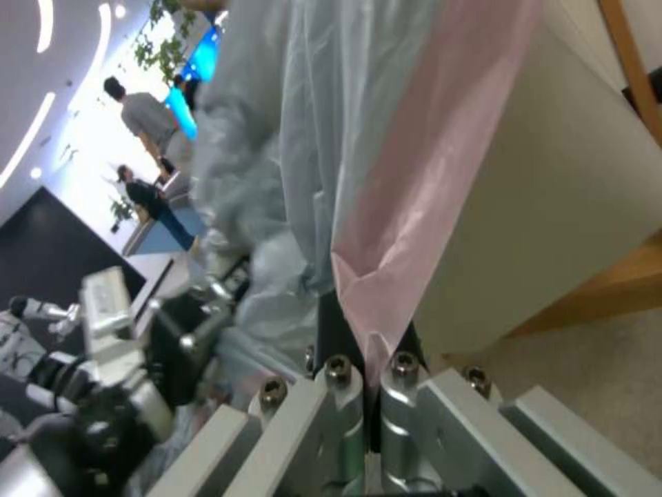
What is the distance between the camera and point (x=43, y=369)? Roughly is fine. Tell me briefly.
The camera sees point (x=43, y=369) at a depth of 200 cm.
Estimate the distance that separates point (x=43, y=369) and point (x=41, y=385). Roughly is fine. Tell me briefly.
As the crow flies, point (x=43, y=369) to point (x=41, y=385) is 7 cm.
Work out how far point (x=41, y=385) is from the camera's viewpoint. Roughly is fine. Tell me briefly.
The picture puts point (x=41, y=385) at a depth of 197 cm.
